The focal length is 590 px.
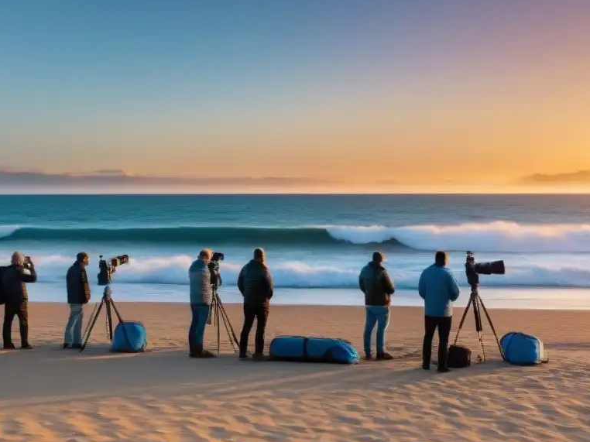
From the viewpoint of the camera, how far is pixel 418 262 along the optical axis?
2630 centimetres

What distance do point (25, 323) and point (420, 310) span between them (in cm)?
753

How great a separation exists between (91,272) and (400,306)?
1468 centimetres

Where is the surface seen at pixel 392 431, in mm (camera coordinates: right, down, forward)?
(812, 1763, 5001)

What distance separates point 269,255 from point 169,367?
21.9m

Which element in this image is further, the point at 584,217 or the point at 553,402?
the point at 584,217

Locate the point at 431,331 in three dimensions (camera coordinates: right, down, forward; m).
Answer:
(1.63, 1.32, 7.09)

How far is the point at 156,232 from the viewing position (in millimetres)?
42062

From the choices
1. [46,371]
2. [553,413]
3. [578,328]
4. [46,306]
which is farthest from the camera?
[46,306]

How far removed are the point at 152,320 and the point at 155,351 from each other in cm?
309

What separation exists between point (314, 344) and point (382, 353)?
941mm

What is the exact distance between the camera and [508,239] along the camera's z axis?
40469mm

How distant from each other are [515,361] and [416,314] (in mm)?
4524

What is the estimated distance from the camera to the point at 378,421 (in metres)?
5.25

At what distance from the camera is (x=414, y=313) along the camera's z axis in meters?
12.0

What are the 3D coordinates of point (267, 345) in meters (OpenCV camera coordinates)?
(-0.42, 1.88, 8.94)

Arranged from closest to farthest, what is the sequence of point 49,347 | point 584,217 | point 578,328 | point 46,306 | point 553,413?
point 553,413, point 49,347, point 578,328, point 46,306, point 584,217

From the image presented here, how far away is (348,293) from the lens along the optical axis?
1585 cm

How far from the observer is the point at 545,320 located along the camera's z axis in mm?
11323

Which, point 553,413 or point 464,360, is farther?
point 464,360

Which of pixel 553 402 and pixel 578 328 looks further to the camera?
pixel 578 328

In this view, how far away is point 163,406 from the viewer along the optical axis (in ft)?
18.3

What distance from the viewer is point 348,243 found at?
39400mm
